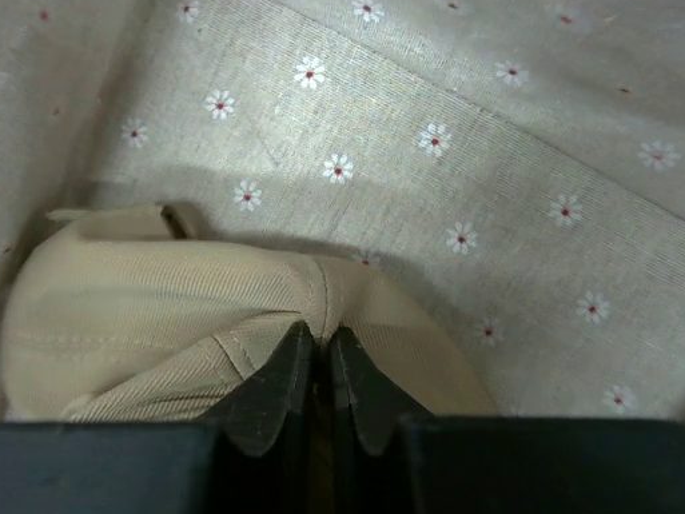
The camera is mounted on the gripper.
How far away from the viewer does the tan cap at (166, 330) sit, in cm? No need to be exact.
14 centimetres.

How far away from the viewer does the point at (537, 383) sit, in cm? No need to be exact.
18 centimetres.

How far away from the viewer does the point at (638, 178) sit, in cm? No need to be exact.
16 centimetres.

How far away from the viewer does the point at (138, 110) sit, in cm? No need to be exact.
19 centimetres.

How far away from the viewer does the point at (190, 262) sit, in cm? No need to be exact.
14 centimetres.

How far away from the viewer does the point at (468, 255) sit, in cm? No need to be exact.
18 centimetres.

